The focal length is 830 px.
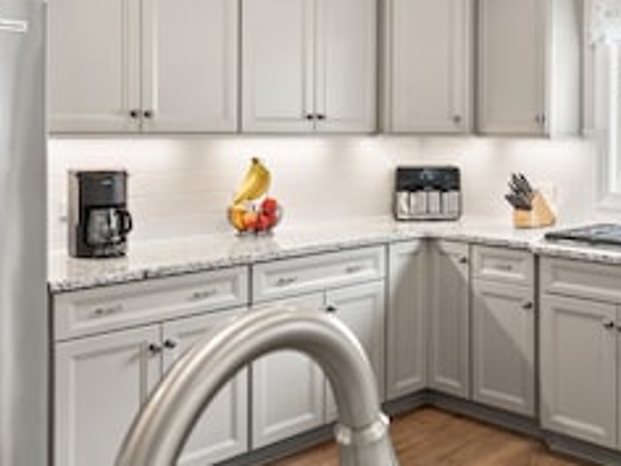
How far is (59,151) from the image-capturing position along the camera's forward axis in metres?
3.55

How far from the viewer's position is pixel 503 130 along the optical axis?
13.1 feet

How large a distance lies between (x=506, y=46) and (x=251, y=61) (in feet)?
4.10

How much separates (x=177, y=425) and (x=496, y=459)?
3.20 meters

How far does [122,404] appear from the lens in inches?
125

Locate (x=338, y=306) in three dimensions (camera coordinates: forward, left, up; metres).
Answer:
(3.74, -0.14, -0.31)

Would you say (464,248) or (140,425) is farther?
(464,248)

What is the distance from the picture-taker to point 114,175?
338 cm

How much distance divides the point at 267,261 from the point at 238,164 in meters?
0.75

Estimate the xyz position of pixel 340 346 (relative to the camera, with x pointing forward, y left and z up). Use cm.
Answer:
(68, -3, -9)

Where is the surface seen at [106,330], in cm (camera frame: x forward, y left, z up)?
(310, 67, -32)

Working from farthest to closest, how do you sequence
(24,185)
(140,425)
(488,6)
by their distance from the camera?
(488,6), (24,185), (140,425)

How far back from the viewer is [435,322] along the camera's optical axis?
160 inches

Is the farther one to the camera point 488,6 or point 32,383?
point 488,6

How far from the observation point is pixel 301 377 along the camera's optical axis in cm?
368

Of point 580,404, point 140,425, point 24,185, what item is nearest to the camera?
point 140,425

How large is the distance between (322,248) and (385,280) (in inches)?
17.2

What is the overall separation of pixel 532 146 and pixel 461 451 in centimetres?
159

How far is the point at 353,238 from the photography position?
3794mm

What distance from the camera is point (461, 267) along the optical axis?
388 centimetres

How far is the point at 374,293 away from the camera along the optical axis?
3.88 metres

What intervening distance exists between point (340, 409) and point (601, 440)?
9.70 feet
